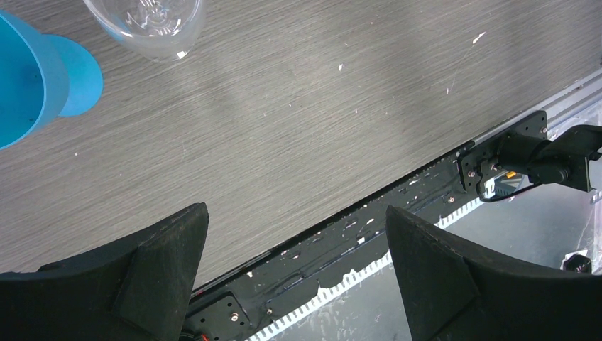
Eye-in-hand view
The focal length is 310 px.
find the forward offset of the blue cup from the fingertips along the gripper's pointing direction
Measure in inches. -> around 2.8 inches
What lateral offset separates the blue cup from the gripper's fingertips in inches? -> left 5.5 inches
